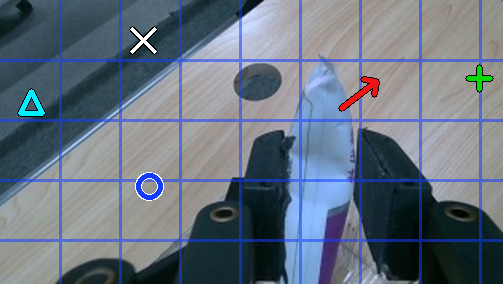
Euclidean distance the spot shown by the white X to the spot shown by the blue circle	45.1 in
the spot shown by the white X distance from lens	52.6 in
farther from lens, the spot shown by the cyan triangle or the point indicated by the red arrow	The spot shown by the cyan triangle
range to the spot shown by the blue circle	12.4 in
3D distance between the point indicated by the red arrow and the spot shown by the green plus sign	3.8 in
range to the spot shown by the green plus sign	12.0 in
